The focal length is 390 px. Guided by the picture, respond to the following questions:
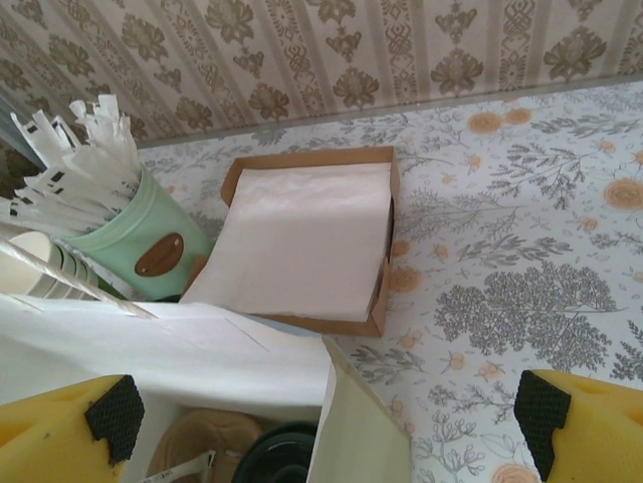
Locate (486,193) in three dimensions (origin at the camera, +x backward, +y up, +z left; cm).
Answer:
(-44.4, 5.4, -18.4)

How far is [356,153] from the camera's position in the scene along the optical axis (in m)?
0.468

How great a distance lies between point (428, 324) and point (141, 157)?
1.850 ft

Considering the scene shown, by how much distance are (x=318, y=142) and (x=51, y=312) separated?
0.446 m

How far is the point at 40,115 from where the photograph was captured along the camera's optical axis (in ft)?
1.240

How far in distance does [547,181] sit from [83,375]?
0.472 meters

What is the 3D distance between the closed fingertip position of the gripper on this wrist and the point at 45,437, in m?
0.056

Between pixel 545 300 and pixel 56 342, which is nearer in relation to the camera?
pixel 56 342

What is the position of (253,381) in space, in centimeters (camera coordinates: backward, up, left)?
(-23.7, -8.5, 4.3)

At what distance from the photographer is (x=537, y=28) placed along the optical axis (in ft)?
1.551

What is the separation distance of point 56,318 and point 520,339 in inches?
13.80

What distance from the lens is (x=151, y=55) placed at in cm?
58.1

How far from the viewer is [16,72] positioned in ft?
2.117

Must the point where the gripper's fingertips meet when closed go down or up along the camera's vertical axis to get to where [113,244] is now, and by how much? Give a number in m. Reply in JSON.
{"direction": "up", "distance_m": 0.033}

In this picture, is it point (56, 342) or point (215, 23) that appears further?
point (215, 23)

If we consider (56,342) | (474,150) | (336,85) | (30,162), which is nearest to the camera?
(56,342)

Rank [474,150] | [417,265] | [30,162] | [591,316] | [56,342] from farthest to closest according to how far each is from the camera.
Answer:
[30,162], [474,150], [417,265], [591,316], [56,342]

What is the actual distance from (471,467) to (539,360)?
107mm

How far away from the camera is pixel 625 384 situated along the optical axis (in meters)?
0.311

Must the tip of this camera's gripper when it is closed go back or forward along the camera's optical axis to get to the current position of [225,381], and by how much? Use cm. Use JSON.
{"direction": "forward", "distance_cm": 15.5}

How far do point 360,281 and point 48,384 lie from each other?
0.246m

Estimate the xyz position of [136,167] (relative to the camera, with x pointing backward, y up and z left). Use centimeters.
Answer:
(-36.6, 6.9, 17.7)

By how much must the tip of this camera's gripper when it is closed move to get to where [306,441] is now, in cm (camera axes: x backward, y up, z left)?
(-14.4, -8.6, 1.2)

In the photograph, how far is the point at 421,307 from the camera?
393mm

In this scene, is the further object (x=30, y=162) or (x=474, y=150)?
(x=30, y=162)

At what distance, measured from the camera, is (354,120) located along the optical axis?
577mm

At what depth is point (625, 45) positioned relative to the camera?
0.476 meters
